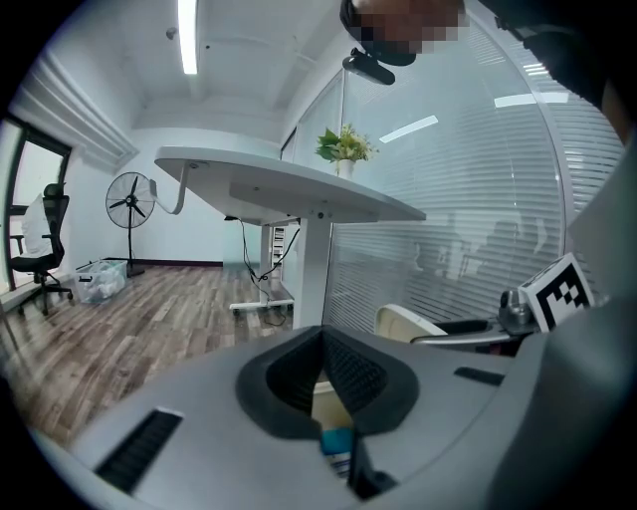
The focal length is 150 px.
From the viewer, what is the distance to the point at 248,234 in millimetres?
2331

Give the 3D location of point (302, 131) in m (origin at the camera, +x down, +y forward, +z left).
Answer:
(-1.579, 1.588, 0.235)

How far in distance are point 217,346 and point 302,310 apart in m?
0.74

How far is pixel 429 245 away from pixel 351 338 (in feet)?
1.81

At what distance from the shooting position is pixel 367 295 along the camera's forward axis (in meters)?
0.72

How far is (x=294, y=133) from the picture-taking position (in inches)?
76.81

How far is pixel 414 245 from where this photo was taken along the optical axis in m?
0.53

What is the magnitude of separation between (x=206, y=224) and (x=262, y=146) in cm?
164.8

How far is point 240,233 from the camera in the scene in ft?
7.38

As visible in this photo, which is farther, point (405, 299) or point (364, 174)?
point (364, 174)

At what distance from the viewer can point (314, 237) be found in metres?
0.33

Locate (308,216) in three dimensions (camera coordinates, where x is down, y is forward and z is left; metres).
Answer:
(-0.083, 0.310, 0.026)

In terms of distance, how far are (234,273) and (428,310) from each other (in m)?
2.31

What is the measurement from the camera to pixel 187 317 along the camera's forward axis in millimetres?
843

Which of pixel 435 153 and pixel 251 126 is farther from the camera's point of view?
pixel 251 126

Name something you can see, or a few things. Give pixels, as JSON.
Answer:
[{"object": "lid", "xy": [405, 321]}]

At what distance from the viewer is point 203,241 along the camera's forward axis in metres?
2.05

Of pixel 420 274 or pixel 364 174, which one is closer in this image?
pixel 420 274
